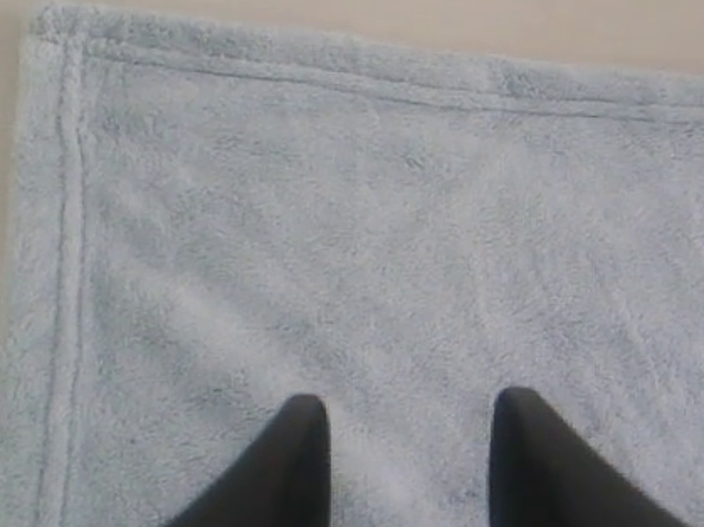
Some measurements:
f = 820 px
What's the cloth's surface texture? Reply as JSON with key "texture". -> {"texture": "fuzzy"}
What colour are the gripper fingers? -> The gripper fingers are black.
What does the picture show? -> A soft, hemmed cloth lies spread on a plain beige surface, with two dark gripper fingers at the bottom of the view.
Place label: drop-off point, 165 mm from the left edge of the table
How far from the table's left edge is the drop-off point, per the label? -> 165 mm
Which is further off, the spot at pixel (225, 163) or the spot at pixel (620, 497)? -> The spot at pixel (225, 163)
